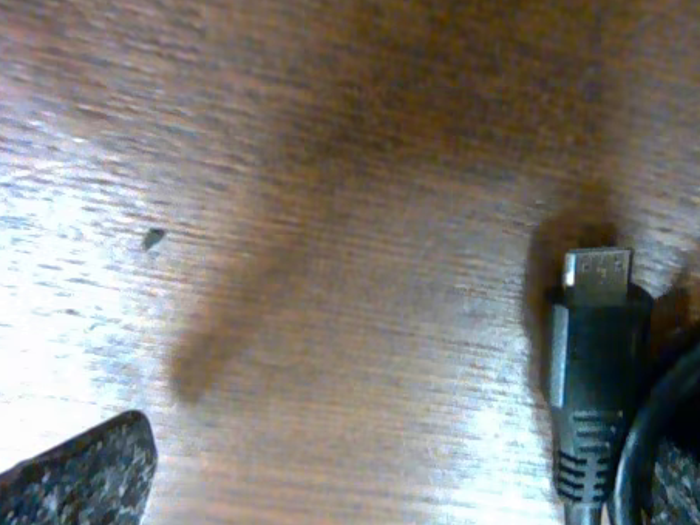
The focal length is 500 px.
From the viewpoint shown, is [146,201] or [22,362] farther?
[22,362]

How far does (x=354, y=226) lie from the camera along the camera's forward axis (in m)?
0.081

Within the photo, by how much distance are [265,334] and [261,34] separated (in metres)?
0.051

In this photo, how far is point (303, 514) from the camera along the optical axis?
120mm

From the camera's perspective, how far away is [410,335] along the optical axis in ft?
0.296

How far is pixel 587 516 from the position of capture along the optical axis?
0.093 meters

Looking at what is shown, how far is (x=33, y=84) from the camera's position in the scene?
7.7cm

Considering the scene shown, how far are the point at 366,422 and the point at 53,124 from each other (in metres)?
0.075

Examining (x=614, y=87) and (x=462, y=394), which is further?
(x=462, y=394)

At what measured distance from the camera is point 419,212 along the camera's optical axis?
0.258ft

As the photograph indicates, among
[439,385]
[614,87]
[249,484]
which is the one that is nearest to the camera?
[614,87]

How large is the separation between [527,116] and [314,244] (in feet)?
0.127

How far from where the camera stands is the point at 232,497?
0.393ft

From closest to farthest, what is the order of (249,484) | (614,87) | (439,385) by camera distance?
(614,87) < (439,385) < (249,484)

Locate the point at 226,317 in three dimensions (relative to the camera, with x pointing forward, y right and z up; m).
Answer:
(0.094, -0.022, -0.010)

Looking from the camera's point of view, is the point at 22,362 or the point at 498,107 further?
the point at 22,362

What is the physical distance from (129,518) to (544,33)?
0.330 feet

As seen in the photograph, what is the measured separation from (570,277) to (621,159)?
0.019 m

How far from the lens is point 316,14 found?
0.219 feet

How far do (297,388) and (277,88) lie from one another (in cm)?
5.6

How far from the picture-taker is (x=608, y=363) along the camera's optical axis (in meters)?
0.077

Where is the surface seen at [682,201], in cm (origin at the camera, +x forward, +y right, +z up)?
(7.1, 5.1, 0.9)

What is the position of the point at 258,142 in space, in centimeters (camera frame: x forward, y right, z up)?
(7.7, -1.3, 1.8)
